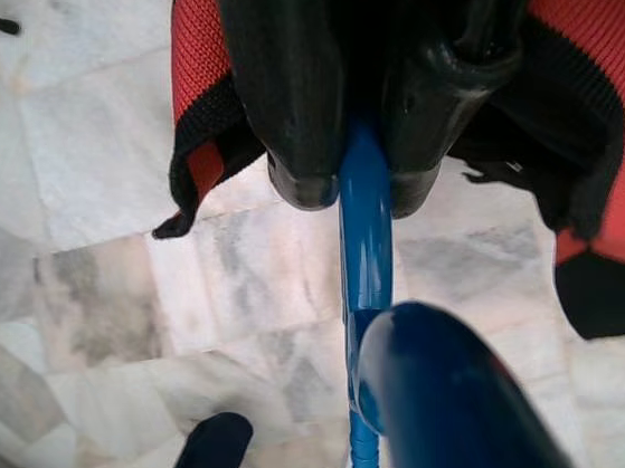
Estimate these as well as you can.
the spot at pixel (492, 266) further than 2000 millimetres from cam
Nope
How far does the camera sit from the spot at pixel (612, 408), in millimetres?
Around 902 millimetres
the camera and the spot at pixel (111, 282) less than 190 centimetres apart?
Yep
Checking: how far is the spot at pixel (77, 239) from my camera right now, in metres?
Around 0.953 metres
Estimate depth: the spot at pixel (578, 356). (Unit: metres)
Around 0.869 metres
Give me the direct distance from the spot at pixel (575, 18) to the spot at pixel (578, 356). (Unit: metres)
Around 0.981 metres
